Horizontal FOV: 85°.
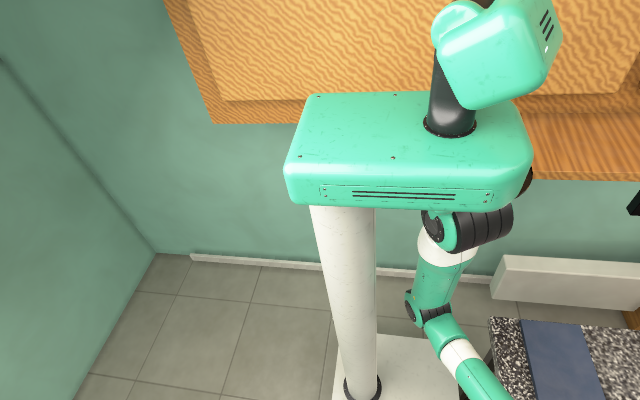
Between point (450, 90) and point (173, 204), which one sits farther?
point (173, 204)

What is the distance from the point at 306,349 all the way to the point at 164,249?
122.6cm

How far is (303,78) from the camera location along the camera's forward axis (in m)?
0.973

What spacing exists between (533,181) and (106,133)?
1942 millimetres

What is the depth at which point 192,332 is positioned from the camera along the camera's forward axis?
201.5 cm

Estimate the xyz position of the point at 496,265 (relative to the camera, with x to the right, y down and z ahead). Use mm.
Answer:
(975, 362, 1923)

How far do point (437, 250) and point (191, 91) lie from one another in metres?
1.192

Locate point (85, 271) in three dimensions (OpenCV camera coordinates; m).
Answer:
(-1.271, 0.388, 1.888)

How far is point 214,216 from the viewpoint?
6.632ft

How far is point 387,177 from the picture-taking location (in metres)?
0.434

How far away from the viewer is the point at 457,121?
1.441 feet

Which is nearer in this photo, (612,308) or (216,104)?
(216,104)

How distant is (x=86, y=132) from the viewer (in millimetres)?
1684

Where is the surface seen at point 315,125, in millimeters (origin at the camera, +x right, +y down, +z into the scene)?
(-7, -109, 510)

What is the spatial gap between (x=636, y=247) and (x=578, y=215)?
38.2 centimetres

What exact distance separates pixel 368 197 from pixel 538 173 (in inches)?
23.15

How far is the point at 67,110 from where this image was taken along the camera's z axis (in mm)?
1599

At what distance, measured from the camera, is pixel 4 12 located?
1289 mm

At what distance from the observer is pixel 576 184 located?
1435 mm

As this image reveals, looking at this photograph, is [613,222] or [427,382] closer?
[427,382]

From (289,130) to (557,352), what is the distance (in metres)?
1.181

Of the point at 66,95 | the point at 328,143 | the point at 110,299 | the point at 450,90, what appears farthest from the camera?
the point at 110,299

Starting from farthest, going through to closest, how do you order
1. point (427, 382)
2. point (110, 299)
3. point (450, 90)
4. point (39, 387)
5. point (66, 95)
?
point (110, 299) → point (39, 387) → point (66, 95) → point (427, 382) → point (450, 90)
